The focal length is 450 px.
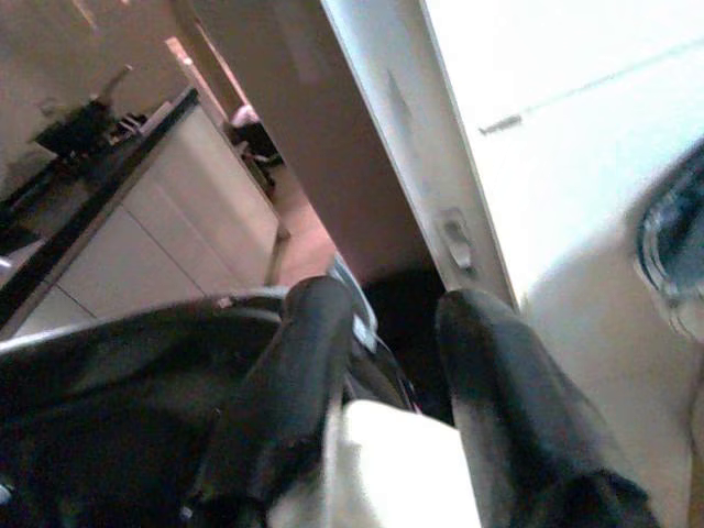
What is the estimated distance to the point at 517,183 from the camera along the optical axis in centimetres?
27.3

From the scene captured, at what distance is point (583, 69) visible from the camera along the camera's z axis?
0.232 metres

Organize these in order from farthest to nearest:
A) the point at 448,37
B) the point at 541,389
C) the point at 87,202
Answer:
the point at 87,202 > the point at 448,37 > the point at 541,389

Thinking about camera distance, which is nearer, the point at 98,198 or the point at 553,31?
the point at 553,31

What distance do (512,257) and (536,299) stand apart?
0.045 meters

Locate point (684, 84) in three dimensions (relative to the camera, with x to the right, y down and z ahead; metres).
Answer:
(0.178, -0.097, 0.241)

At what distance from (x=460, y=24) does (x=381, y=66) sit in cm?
4.1

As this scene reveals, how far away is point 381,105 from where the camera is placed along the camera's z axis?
22.7 cm

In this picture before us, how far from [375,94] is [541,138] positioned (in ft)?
0.336

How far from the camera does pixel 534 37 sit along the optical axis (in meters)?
0.219

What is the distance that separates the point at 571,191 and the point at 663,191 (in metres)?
0.053

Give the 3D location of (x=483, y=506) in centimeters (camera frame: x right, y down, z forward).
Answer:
(2.0, 3.9, 7.1)

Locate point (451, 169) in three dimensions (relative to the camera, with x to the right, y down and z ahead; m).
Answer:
(0.055, -0.053, 0.256)

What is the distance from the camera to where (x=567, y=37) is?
0.721 feet

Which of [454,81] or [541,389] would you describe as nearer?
[541,389]

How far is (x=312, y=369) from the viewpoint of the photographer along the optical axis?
0.224 ft

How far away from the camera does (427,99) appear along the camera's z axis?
22.8 cm

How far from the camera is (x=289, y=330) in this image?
0.256 feet

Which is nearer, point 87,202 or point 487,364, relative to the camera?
point 487,364

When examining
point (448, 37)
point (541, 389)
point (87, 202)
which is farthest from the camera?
point (87, 202)

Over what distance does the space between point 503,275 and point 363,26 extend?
0.623 feet

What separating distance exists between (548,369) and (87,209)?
0.995 m

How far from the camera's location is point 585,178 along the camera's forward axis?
0.276 meters
